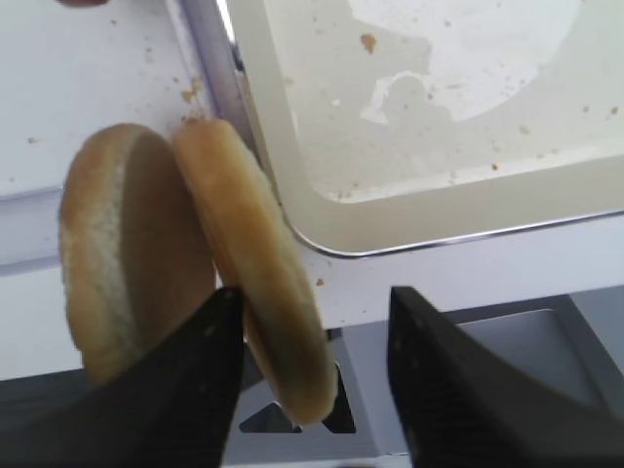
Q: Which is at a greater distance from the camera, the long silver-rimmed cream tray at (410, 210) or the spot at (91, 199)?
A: The long silver-rimmed cream tray at (410, 210)
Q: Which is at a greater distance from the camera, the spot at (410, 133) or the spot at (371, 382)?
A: The spot at (371, 382)
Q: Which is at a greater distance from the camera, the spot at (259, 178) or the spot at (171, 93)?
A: The spot at (171, 93)
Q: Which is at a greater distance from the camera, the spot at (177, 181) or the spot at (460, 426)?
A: The spot at (177, 181)
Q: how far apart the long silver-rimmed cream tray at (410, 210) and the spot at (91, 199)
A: 11.7 cm
